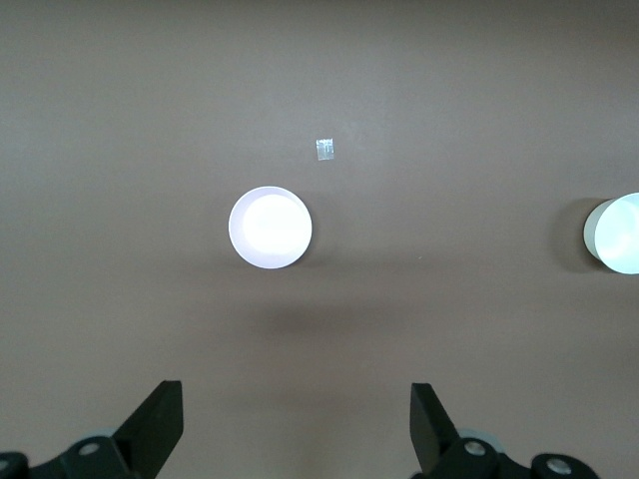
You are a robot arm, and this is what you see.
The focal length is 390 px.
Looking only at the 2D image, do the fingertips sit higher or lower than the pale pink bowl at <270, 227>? In the 2D image, the fingertips appear lower than the pale pink bowl at <270, 227>.
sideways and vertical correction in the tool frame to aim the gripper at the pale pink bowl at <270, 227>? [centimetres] Go 7.1 centimetres to the left and 5.0 centimetres up.
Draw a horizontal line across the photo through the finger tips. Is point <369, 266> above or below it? In the photo, point <369, 266> is above the finger tips.
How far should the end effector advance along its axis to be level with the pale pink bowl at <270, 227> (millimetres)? Roughly 437 millimetres.
